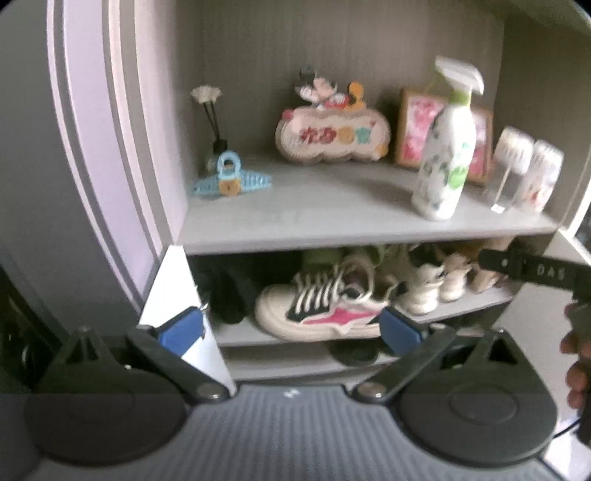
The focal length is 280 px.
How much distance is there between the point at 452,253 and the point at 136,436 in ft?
1.83

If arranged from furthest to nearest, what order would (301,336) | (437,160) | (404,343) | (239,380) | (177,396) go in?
(239,380)
(301,336)
(437,160)
(404,343)
(177,396)

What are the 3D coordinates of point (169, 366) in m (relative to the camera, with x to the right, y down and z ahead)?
(-0.035, 0.034, 0.068)

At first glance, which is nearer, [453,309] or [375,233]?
[375,233]

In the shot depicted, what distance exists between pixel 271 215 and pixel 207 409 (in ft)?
0.98

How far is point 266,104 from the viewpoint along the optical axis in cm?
47.2

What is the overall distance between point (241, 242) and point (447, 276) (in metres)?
0.39

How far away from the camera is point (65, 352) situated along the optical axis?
63 millimetres

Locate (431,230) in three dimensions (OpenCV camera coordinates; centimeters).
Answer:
(17.7, -2.0, 32.1)

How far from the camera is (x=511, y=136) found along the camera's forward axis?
299 mm

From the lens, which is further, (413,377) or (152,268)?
(152,268)

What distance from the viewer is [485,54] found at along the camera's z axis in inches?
14.48

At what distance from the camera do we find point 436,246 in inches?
18.57

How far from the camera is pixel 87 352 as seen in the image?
72 millimetres

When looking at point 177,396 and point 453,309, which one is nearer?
point 177,396

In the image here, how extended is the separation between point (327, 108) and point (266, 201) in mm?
186

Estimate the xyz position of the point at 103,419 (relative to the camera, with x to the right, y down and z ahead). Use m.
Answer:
(-0.041, 0.038, 0.041)

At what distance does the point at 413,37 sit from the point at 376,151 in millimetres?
251

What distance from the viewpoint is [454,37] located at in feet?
1.16

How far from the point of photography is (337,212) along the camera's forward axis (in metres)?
0.34

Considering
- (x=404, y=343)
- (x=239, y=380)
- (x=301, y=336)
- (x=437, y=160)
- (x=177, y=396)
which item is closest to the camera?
(x=177, y=396)

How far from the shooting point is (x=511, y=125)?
0.41 meters

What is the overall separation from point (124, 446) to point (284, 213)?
319mm
